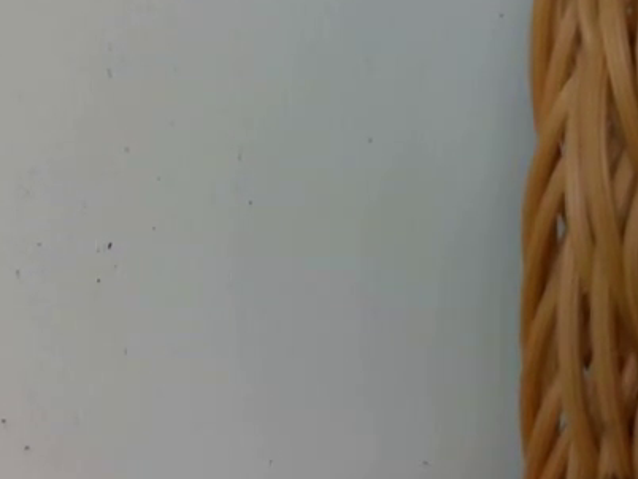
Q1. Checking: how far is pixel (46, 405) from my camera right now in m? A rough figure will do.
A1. ~0.20m

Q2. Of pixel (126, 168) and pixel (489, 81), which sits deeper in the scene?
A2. Pixel (489, 81)

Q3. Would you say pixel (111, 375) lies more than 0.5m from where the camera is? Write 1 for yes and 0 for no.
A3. 0

